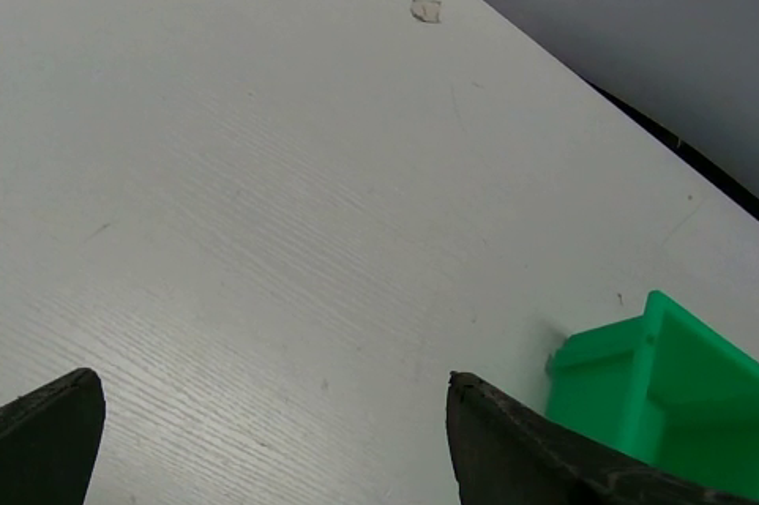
need to line the fingers up with the green tray at (739,439), which way, left or right?
=> right
What distance separates the green tray at (739,439) from the camera? Answer in centimeters. Number only.
=> 39.3
